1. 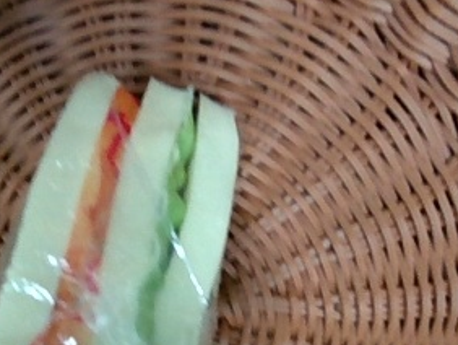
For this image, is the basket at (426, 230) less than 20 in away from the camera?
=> yep
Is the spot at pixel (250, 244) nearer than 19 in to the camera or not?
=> yep
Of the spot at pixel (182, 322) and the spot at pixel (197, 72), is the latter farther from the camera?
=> yep
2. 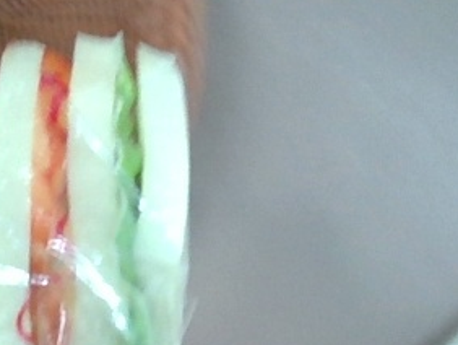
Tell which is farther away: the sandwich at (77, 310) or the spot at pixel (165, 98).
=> spot at pixel (165, 98)
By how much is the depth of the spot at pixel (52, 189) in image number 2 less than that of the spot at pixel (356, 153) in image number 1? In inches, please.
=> 3.0
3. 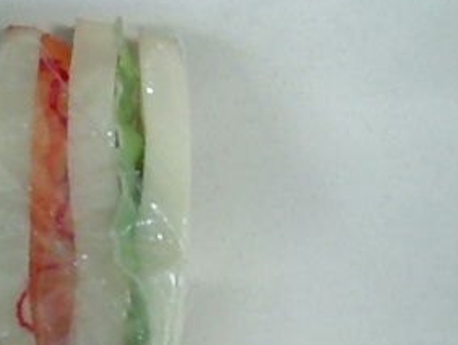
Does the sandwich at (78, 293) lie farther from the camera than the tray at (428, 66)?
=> nope
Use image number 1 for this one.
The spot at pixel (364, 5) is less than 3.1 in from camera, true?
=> nope
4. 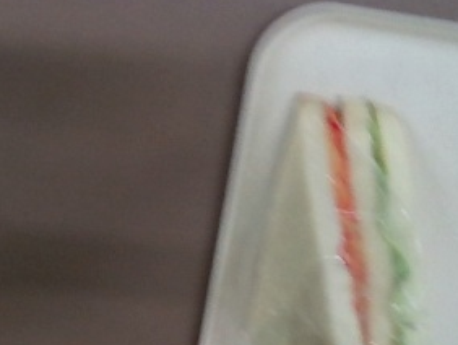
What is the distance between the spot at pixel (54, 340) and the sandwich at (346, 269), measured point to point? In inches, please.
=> 6.6
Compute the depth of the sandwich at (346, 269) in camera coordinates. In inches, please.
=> 12.0
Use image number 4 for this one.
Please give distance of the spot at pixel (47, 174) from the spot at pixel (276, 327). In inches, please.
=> 5.7
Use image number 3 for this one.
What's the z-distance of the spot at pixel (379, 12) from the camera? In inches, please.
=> 8.2
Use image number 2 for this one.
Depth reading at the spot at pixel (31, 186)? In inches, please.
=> 4.8
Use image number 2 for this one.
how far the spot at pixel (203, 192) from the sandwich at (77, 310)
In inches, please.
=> 10.5
